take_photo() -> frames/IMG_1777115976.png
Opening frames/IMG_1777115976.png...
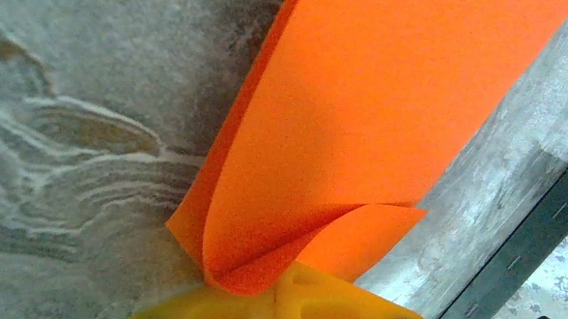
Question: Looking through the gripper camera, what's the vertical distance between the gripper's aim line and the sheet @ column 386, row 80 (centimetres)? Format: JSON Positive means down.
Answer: {"down_cm": -4.9}

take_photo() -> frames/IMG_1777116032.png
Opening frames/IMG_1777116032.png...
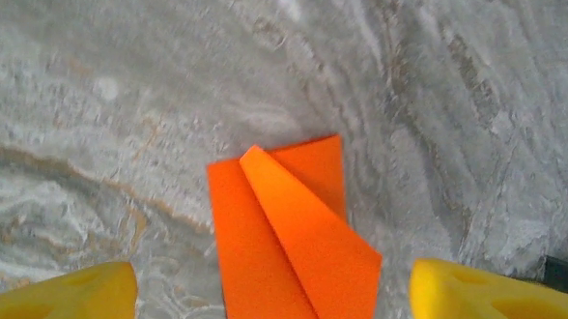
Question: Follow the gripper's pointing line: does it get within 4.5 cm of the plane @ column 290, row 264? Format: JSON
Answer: {"result": false}

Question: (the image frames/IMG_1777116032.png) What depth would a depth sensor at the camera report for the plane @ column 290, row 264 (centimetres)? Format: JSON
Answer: {"result_cm": 22.7}

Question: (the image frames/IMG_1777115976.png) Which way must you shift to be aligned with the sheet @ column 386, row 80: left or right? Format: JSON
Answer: {"result": "right"}

